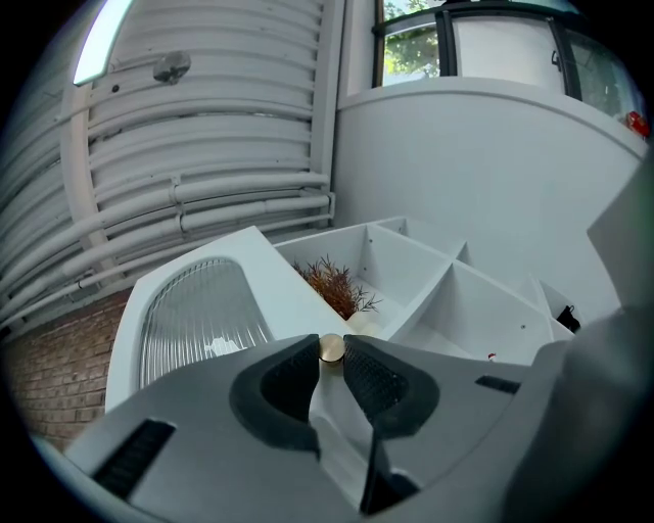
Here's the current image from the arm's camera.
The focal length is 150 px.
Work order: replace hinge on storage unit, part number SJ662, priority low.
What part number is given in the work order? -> SJ662
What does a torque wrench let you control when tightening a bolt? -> The tightening torque
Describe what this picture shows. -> A gripper with black fingers is at a round brass-coloured knob on a white cabinet with a ribbed glass panel and open shelves, in a room with white walls, pipes and a window.
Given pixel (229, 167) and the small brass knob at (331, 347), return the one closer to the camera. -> the small brass knob at (331, 347)
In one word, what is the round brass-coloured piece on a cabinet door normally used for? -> Opening
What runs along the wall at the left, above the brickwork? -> White pipes
